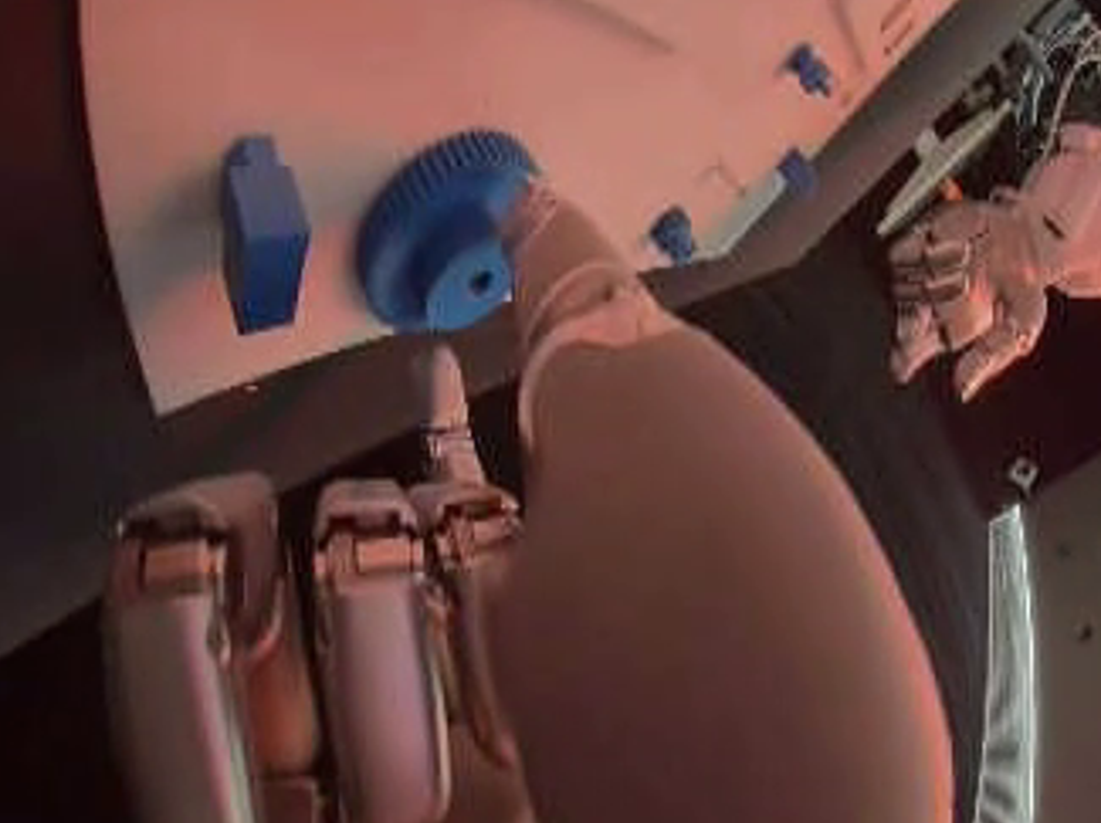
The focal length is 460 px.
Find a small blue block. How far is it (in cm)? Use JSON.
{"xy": [265, 231], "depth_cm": 6.8}
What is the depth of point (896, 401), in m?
1.660
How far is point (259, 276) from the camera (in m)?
0.071
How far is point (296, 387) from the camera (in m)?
0.162
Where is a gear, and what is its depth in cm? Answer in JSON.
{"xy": [448, 235], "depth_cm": 11.6}
